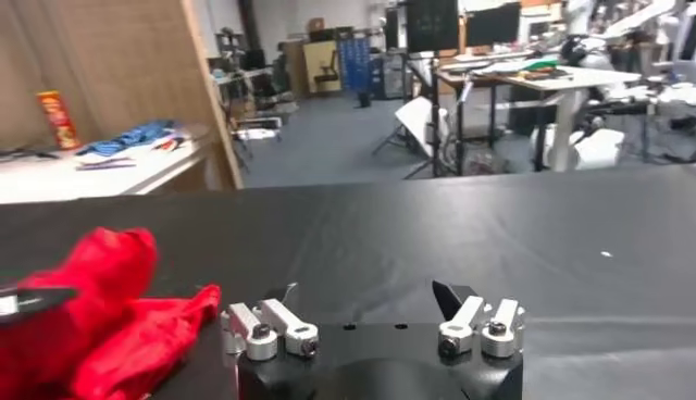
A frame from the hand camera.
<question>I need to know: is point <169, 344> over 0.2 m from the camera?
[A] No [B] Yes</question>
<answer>B</answer>
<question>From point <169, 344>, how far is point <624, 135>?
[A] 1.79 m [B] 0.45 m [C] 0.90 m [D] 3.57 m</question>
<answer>D</answer>
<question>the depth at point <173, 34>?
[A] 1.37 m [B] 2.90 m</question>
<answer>A</answer>
